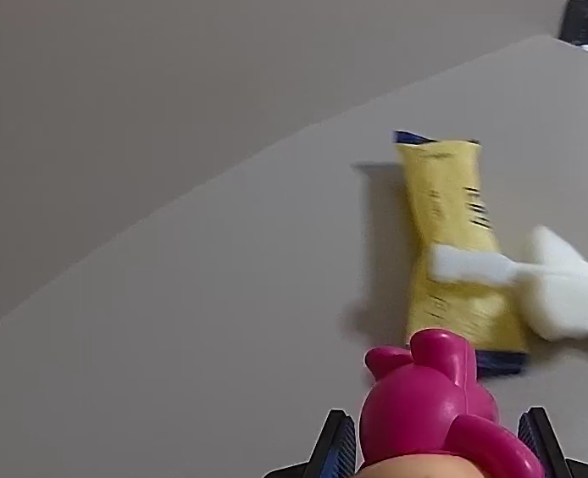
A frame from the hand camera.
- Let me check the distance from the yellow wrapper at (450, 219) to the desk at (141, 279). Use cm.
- 14.8 cm.
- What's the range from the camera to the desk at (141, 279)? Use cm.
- 24.9 cm.
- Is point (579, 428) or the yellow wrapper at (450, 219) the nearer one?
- Point (579, 428).
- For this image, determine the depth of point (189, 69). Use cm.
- 26.0 cm.
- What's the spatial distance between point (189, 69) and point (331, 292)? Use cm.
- 13.7 cm.
